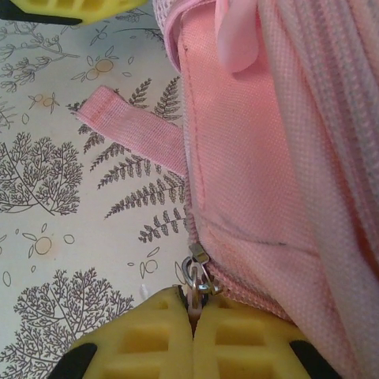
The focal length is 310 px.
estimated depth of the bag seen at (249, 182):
3.4 in
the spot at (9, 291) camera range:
5.8 in
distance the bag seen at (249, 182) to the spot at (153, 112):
4.3 in
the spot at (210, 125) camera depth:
3.9 in
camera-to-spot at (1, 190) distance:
6.8 in
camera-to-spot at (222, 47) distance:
3.9 in
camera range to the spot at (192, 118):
4.1 in
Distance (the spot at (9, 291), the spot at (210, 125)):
4.9 in
